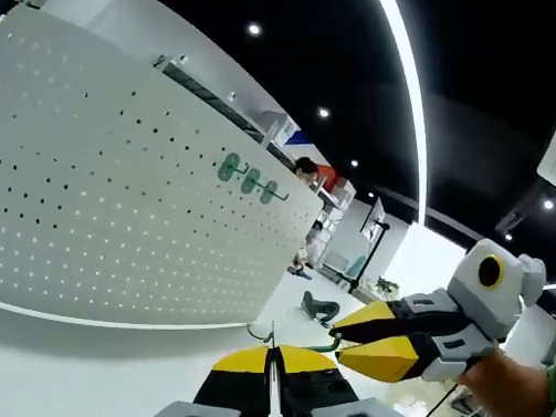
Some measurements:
Taking the spot at pixel 155,173 as the reference, how far behind it is the spot at pixel 291,145 in depth? Roughly is fine.
372cm.
Find the depth of the spot at pixel 136,310. Roughly is fine.
31cm.
Is the white perforated mounting board @ 109,210 set back farther from the camera than the spot at pixel 387,381? Answer yes or no.
Yes.
What distance separates the white perforated mounting board @ 109,210 from the spot at pixel 155,173? Roughly is fine.
8cm.
Based on this photo, what's the distance between the spot at pixel 291,145 and the spot at pixel 154,152? Roughly is fine.
389cm.
